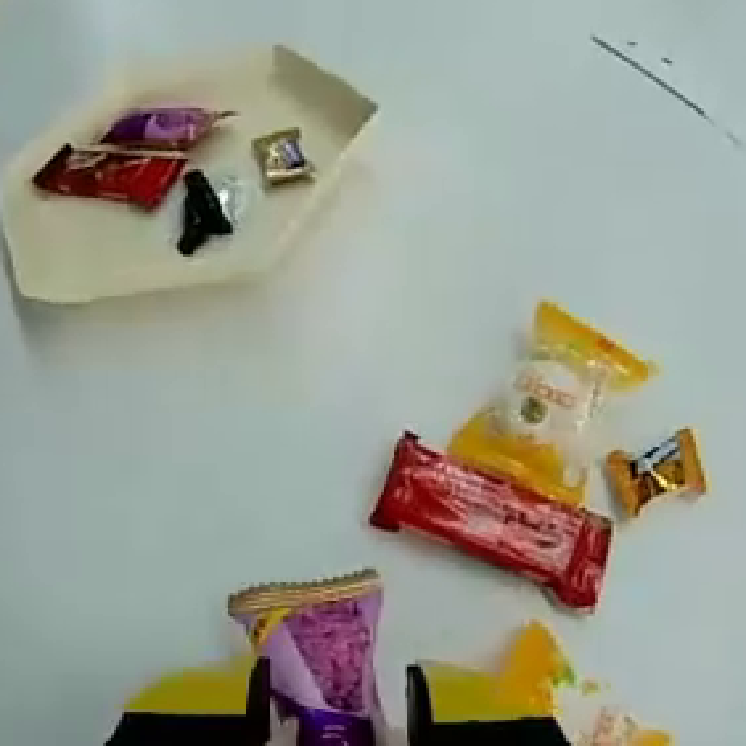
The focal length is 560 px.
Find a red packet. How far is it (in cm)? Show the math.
Location: (490, 522)
Edges: (481, 560), (514, 481)
Size in the image = sqrt((514 - 481)^2 + (560 - 481)^2) = 86 px
Actual size: about 2.9 cm
Distance = focal length * actual size / size in the image = 560 * 2.9 / 86 = 18.9 cm
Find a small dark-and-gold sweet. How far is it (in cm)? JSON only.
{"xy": [654, 472], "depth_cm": 18.6}
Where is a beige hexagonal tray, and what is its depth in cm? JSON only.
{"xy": [300, 83], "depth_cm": 29.1}
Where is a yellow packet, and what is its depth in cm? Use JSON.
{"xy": [556, 392], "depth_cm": 19.1}
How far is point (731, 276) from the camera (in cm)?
23.7
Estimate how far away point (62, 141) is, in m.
0.285
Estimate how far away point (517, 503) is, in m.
0.183
